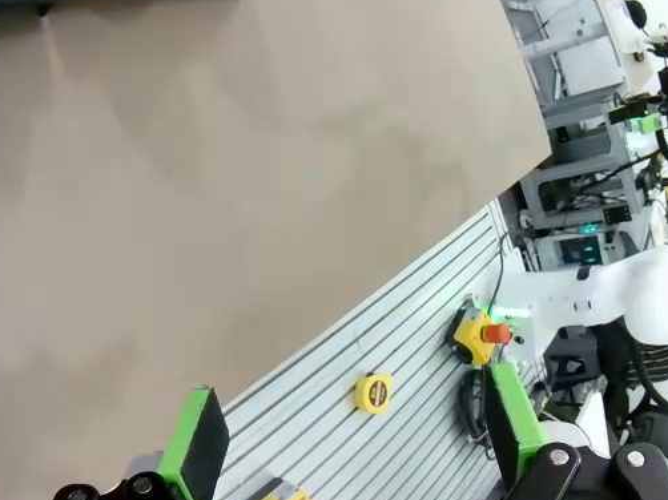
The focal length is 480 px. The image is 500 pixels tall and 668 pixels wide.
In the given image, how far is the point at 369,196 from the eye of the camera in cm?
56.0

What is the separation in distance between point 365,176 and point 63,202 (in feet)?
1.110

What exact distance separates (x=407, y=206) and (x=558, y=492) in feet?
1.761

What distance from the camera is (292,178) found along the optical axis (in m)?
0.485

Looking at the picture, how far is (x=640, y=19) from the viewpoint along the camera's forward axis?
6.508 ft

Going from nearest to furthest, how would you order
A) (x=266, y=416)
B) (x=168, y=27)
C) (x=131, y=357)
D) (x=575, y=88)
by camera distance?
(x=131, y=357)
(x=168, y=27)
(x=266, y=416)
(x=575, y=88)

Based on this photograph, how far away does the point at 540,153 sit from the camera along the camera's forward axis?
928 mm

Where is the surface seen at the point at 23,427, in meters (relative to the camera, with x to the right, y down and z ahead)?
(-0.228, 0.129, 0.286)

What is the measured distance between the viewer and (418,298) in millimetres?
819

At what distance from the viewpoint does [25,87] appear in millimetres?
310

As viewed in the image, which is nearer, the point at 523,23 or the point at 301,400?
the point at 301,400

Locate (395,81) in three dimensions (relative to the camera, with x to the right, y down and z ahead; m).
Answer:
(0.082, -0.226, 0.619)

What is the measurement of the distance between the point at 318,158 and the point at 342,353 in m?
0.308

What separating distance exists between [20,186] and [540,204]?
2.969 m

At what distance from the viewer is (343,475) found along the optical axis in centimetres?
67.0

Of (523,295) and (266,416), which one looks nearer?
(266,416)

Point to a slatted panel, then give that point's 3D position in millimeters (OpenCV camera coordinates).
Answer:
[371, 444], at (58, 305, 714)

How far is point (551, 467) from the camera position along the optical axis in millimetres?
90
